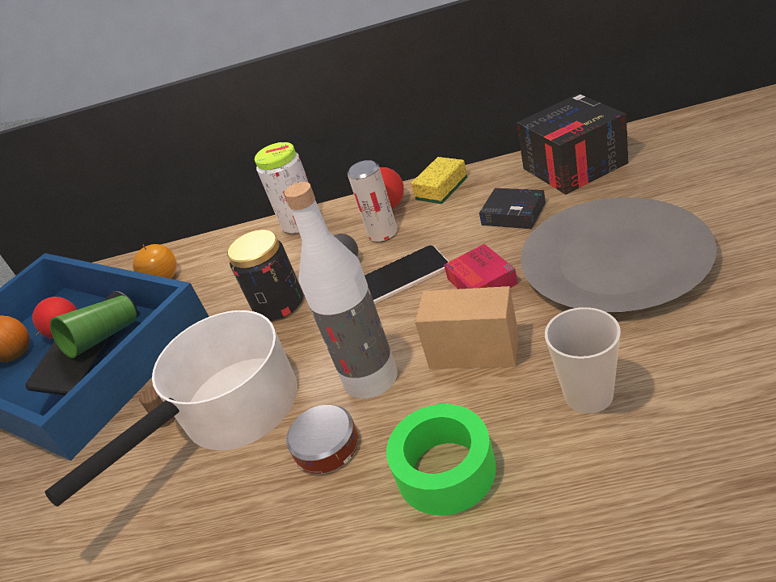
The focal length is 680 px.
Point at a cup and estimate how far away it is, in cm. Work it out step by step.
Location: (588, 372)
Edge pixels: (574, 409), (585, 307)
Span in pixels = √((585 - 574)² + (409 - 307)²) = 103 px
Actual span ≈ 11.9 cm
Depth = focal length · actual span / span in pixels = 680 · 11.9 / 103 = 78.6 cm
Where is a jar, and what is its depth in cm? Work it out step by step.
Location: (265, 274)
Edge pixels: (245, 235), (286, 316)
Span in pixels = √((286 - 245)² + (316 - 235)²) = 91 px
Actual span ≈ 13.9 cm
Depth = focal length · actual span / span in pixels = 680 · 13.9 / 91 = 103.9 cm
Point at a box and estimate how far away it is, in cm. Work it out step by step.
Location: (480, 270)
Edge pixels: (445, 267), (511, 265)
Span in pixels = √((511 - 445)² + (267 - 265)²) = 66 px
Actual span ≈ 9.8 cm
Depth = focal length · actual span / span in pixels = 680 · 9.8 / 66 = 101.0 cm
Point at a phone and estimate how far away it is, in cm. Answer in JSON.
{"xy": [405, 272], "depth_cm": 107.3}
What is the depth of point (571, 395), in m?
0.780
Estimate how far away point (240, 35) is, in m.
4.040
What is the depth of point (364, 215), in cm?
114.1
